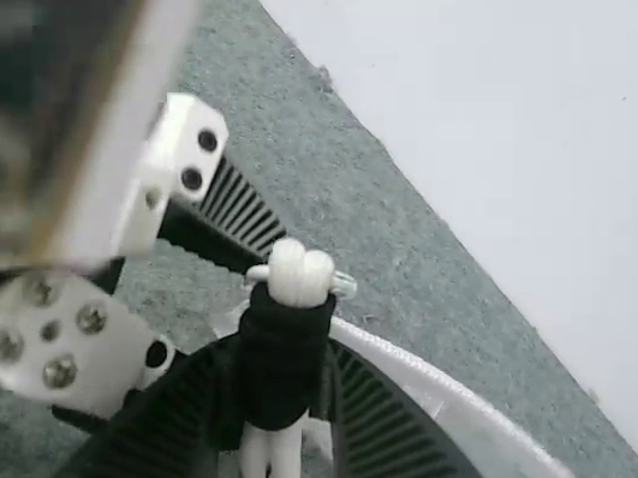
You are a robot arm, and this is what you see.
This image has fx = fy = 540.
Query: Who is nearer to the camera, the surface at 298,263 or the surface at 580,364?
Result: The surface at 298,263
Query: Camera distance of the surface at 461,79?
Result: 47.2 cm
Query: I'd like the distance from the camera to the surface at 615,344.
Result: 45.2 cm
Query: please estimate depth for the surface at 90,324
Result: 11.1 cm
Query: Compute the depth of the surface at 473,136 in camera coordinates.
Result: 47.9 cm
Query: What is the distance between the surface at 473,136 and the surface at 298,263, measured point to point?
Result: 40.7 cm
